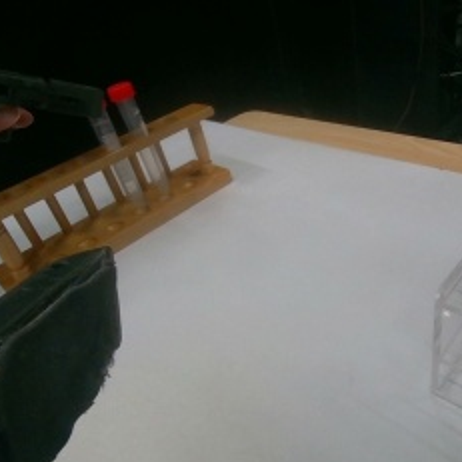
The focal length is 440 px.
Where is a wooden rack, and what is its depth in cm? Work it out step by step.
Position in the image: (113, 225)
Endpoints: (80, 156), (122, 247)
Apparent size = sqrt((122 - 80)**2 + (247 - 156)**2) = 100 px
Physical size ~ 8.9 cm
Distance from the camera = focal length * physical size / apparent size = 440 * 8.9 / 100 = 39.2 cm
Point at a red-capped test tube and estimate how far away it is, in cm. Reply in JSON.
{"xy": [123, 93], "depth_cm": 37.5}
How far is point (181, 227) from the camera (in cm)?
42.3
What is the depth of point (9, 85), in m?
0.306
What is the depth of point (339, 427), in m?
0.227
